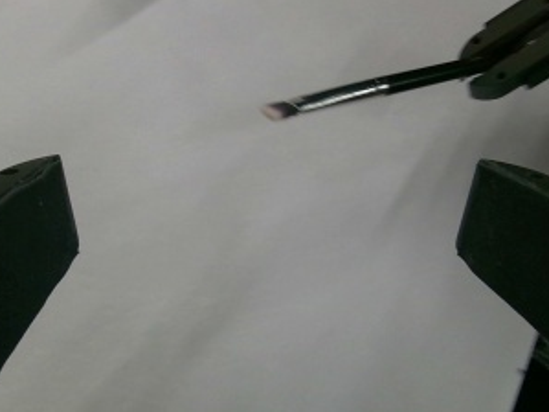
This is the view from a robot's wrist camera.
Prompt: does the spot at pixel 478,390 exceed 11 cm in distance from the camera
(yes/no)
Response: Yes.

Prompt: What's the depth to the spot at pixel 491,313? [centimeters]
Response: About 21.1 cm.

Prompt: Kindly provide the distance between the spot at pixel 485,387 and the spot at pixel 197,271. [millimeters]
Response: About 145 mm.

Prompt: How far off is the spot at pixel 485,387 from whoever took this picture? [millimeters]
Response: About 192 mm.

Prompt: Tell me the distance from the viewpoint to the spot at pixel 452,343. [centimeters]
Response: About 19.8 cm.

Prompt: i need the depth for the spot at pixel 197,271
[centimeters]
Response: About 18.0 cm.

